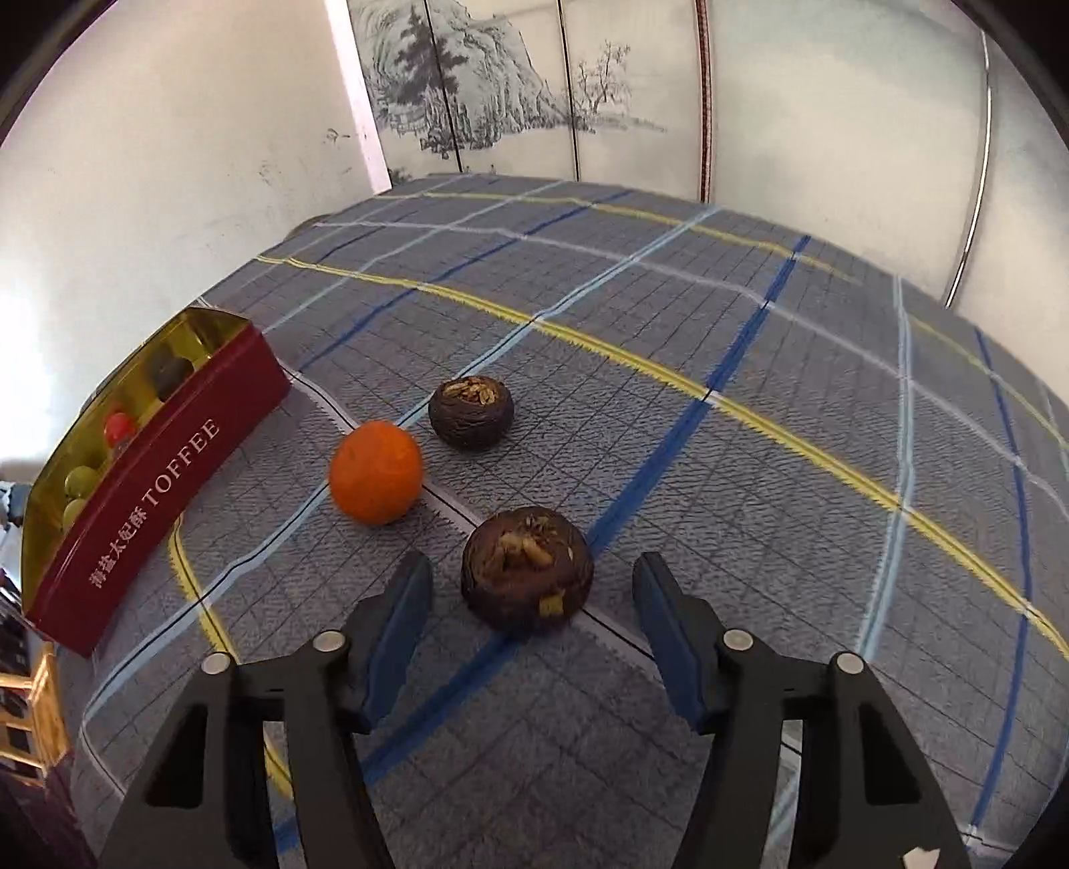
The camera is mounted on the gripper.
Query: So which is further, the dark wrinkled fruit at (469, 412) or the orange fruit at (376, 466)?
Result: Farther: the dark wrinkled fruit
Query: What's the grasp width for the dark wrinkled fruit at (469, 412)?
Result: 34 millimetres
